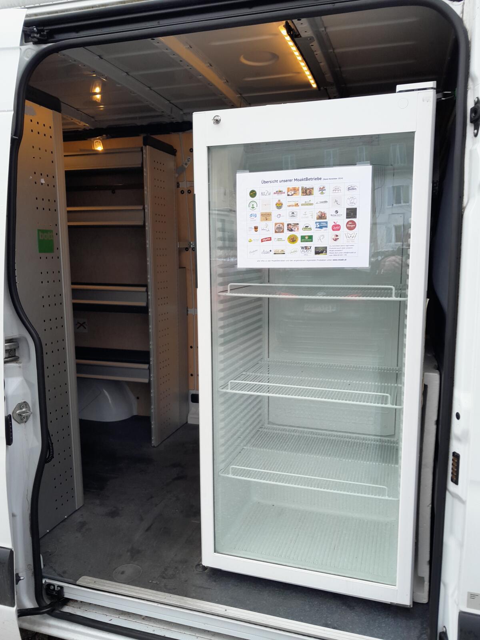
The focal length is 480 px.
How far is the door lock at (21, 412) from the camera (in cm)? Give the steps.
Edges: (21, 401), (21, 424)
True size: about 7.5 cm
Apparent size = 424 - 401 = 23 px
Distance from the camera = focal length * true size / apparent size = 480 * 7.5 / 23 = 156.5 cm
